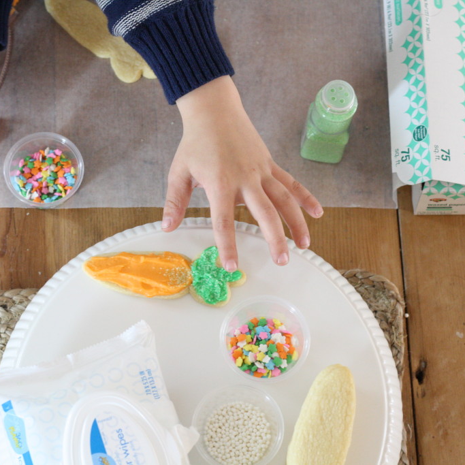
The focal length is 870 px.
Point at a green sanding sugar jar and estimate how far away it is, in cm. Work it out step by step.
Location: (329, 122)
Edges: (316, 161), (343, 81)
Size in the image = sqrt((343 - 316)^2 + (161 - 81)^2) = 84 px
Real size ≈ 6.3 cm
Depth = focal length * real size / size in the image = 870 * 6.3 / 84 = 65.2 cm
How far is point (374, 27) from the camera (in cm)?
72.4
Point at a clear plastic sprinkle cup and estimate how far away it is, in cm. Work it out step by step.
Location: (267, 314)
Edges: (221, 325), (308, 350)
Size in the image = sqrt((308 - 221)^2 + (350 - 325)^2) = 91 px
Real size ≈ 6.1 cm
Depth = focal length * real size / size in the image = 870 * 6.1 / 91 = 58.3 cm
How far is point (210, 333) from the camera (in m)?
0.598
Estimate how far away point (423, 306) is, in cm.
67.1
